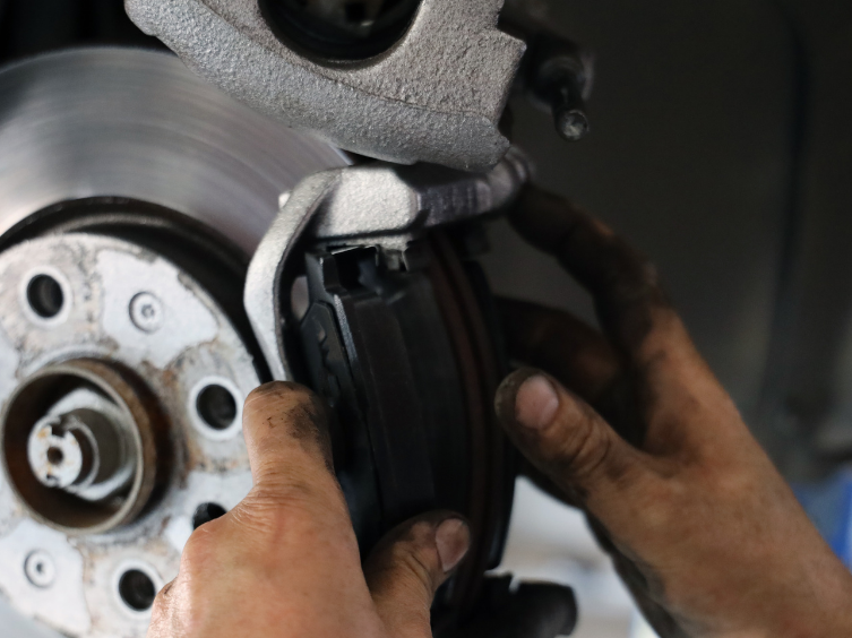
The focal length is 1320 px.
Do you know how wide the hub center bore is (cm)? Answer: Around 6.8cm.
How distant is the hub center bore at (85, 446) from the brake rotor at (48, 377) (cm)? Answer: Around 4.0cm.
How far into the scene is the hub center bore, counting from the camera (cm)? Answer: Around 50.8cm.
